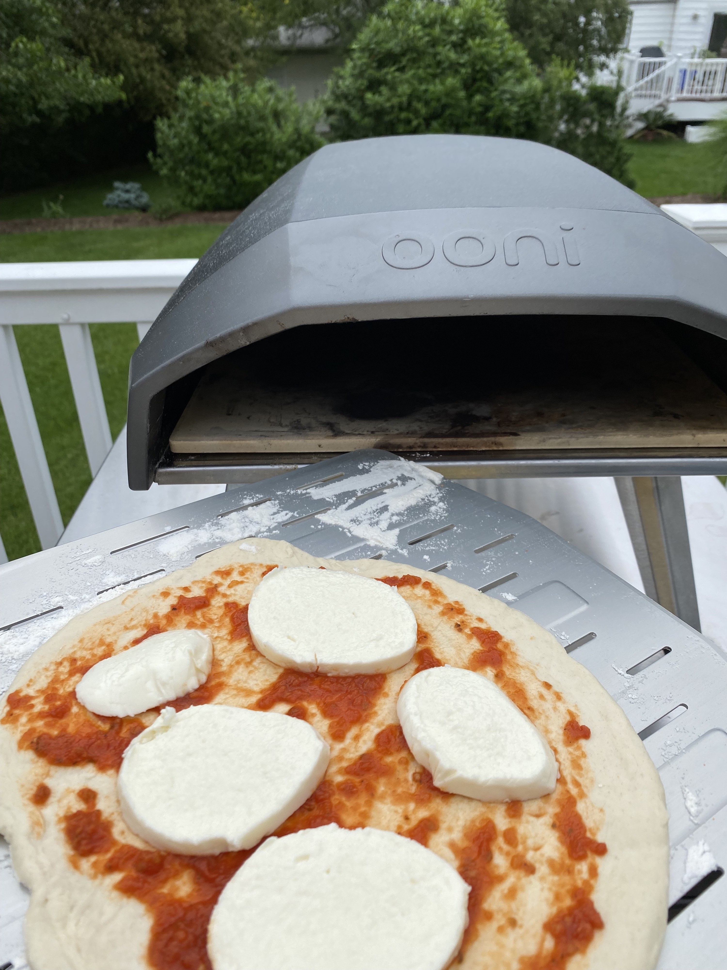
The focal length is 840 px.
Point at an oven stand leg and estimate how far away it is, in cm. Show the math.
Pixel: (661, 541)
Edge pixels: (644, 477), (696, 629)
Size in the image = √((696 - 644)² + (629 - 477)²) = 161 px
Physical size ≈ 13.2 cm
Depth = focal length × physical size / size in the image = 840 × 13.2 / 161 = 68.9 cm
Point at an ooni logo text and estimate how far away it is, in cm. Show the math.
Pixel: (478, 248)
Edge pixels: (381, 250), (577, 245)
Size in the image = √((577 - 381)² + (250 - 245)²) = 196 px
Physical size ≈ 12.3 cm
Depth = focal length × physical size / size in the image = 840 × 12.3 / 196 = 52.7 cm
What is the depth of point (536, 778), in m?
0.399
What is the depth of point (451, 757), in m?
0.408
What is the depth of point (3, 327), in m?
0.816
